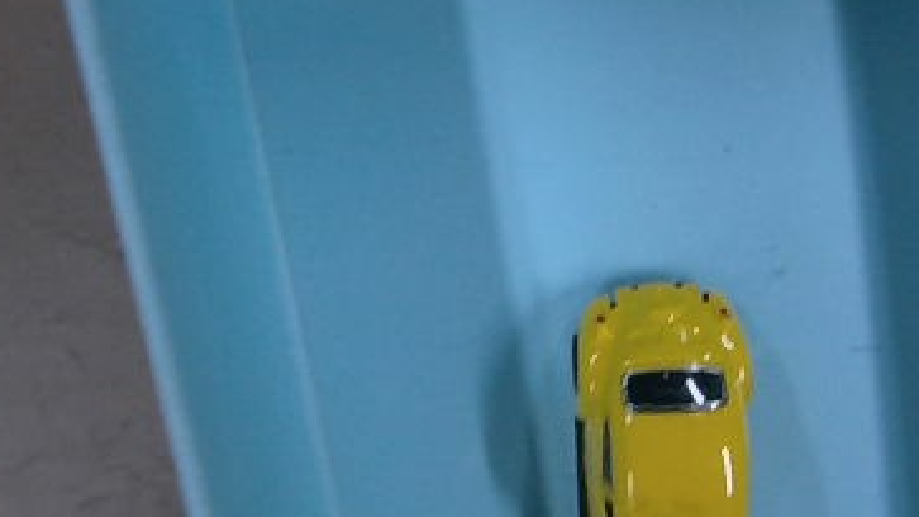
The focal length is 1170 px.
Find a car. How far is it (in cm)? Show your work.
Location: (662, 348)
Endpoints: (579, 472), (749, 466)
Size in pixels = sqrt((749 - 579)^2 + (472 - 466)^2) = 170 px
Real size ≈ 4.4 cm
Distance from the camera = focal length * real size / size in pixels = 1170 * 4.4 / 170 = 30.3 cm
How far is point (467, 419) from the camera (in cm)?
32.9
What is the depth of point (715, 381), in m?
0.295
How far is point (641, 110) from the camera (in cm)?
31.7
